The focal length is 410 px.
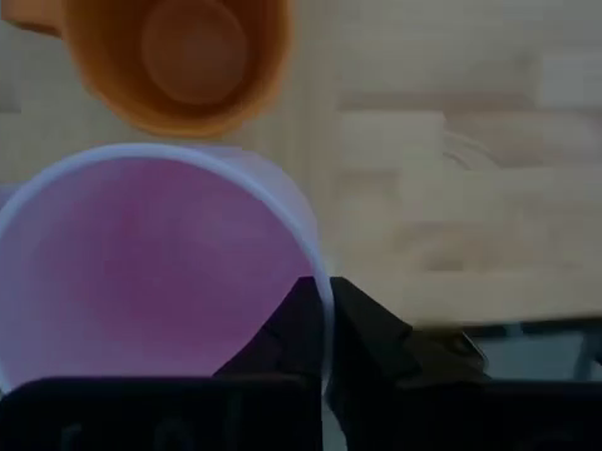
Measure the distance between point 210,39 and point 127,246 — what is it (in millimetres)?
181

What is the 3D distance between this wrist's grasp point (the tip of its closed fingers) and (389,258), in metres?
0.267

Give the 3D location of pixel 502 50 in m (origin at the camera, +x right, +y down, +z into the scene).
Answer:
(0.158, -0.138, 0.324)

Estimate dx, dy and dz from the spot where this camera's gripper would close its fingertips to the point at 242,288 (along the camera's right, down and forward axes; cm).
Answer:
(-2.8, 0.4, 4.5)

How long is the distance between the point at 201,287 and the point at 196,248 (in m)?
0.015

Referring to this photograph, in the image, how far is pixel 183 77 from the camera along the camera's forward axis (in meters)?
0.267

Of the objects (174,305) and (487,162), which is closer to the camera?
(174,305)

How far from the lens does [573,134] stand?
0.356m

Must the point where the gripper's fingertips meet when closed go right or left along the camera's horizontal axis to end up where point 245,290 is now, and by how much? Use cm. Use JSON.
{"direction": "left", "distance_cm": 2.7}

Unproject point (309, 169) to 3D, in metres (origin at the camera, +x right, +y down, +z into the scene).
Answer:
(0.006, -0.045, 0.329)

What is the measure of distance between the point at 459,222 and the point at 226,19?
25.3cm

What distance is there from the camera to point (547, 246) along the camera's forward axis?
0.387 metres

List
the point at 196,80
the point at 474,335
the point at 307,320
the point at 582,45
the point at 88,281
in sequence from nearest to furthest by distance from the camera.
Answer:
1. the point at 307,320
2. the point at 88,281
3. the point at 196,80
4. the point at 582,45
5. the point at 474,335

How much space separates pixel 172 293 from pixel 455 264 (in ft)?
0.980

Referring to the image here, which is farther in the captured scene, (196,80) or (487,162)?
(487,162)

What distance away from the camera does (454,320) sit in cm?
39.9

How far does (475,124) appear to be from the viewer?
0.340 meters

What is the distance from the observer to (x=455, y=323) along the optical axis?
1.314 ft

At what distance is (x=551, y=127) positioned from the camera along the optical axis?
1.150 ft

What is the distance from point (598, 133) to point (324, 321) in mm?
385

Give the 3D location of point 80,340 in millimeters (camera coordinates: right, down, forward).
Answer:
(-65, 34, 116)

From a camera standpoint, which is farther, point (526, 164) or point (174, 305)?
point (526, 164)

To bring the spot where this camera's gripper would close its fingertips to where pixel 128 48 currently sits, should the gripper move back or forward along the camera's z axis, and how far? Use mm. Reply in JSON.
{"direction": "forward", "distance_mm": 127}

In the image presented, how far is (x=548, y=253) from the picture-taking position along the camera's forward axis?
15.36 inches

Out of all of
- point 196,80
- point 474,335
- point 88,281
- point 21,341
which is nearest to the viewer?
point 21,341

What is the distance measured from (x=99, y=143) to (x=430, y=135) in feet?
0.852

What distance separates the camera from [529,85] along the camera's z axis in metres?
0.337
